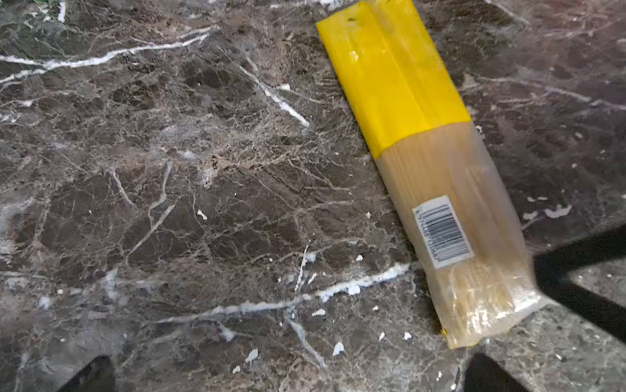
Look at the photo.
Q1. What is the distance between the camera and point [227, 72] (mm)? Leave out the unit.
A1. 307

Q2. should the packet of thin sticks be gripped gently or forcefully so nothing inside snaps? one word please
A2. gently

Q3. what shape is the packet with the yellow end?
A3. long and rectangular

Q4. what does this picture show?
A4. a yellow and clear plastic packet of thin, pale brown sticks, maybe dry noodles, lying on a dark brown marbled surface with white veins and little white flecks.

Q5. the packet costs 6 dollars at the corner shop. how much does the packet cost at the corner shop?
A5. it costs 6 dollars.

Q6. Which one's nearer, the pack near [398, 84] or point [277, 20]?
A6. pack near [398, 84]

